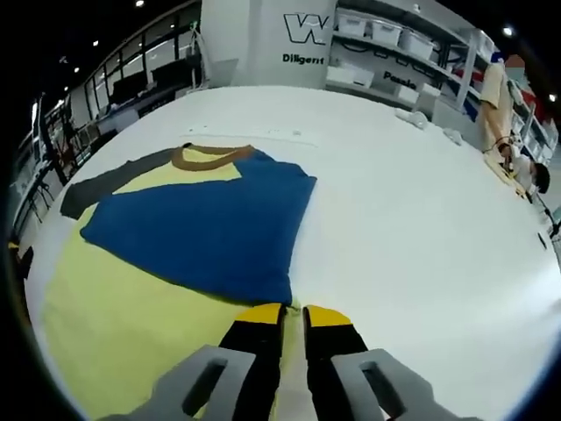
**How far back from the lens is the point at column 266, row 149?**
26.8 cm.

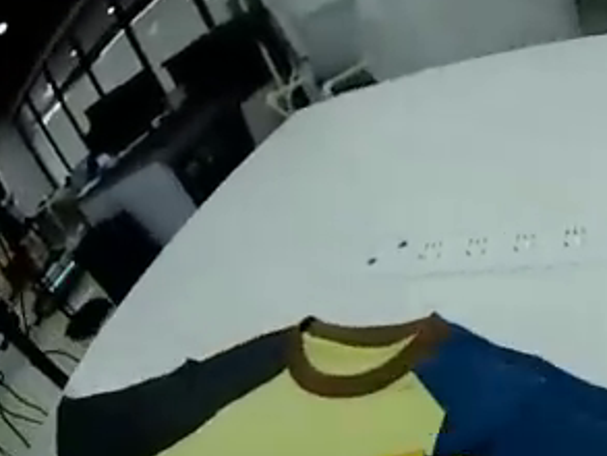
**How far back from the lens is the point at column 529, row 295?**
27.7 cm.

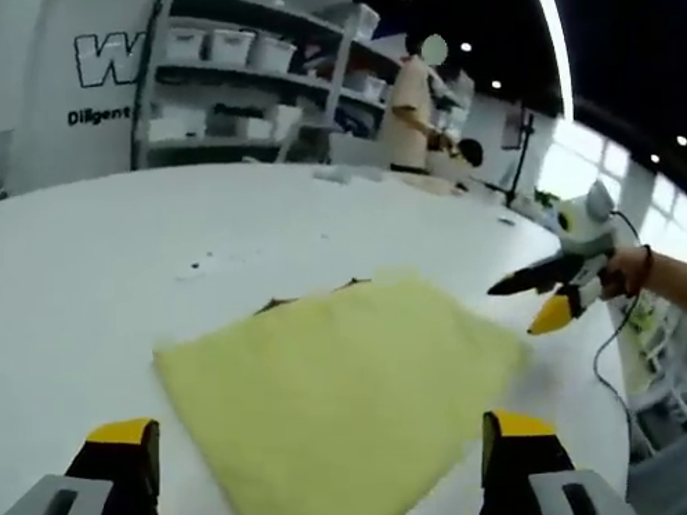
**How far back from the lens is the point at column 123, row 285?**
26.1 cm.

